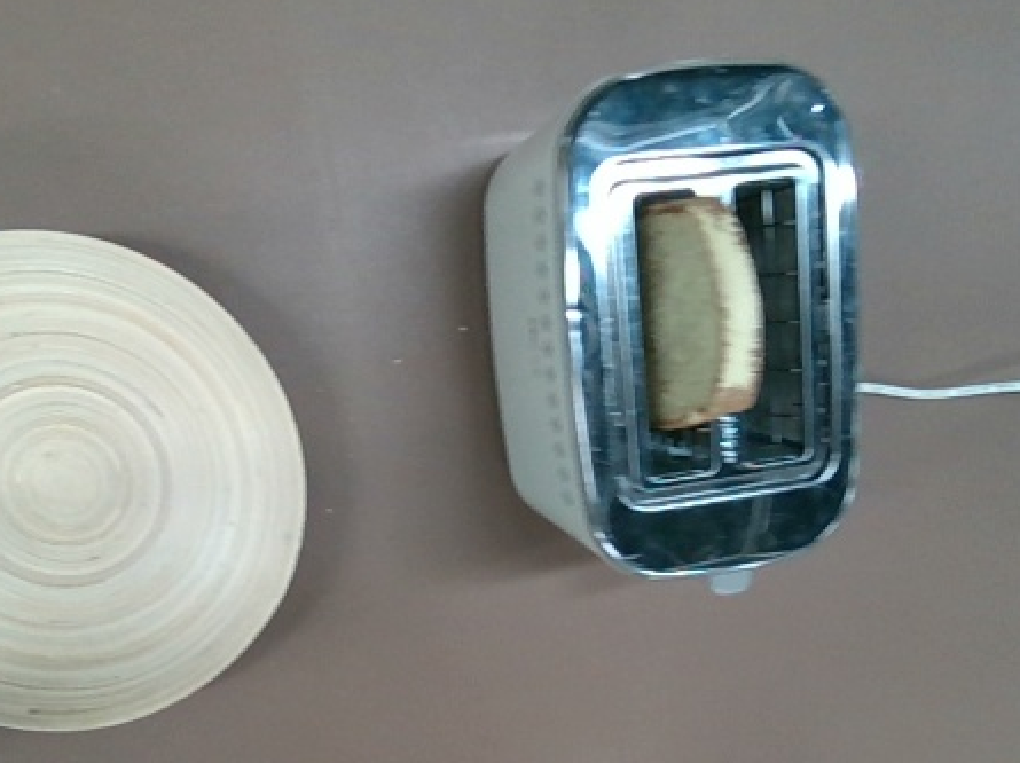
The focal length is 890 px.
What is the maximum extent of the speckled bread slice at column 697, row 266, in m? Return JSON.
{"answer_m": 0.102}
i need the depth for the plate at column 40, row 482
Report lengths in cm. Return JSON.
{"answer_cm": 55.2}
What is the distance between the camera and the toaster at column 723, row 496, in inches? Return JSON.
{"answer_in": 17.7}
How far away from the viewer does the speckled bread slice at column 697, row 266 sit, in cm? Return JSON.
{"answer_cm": 39.8}
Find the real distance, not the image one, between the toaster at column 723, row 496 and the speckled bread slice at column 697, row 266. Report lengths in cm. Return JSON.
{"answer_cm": 11.8}
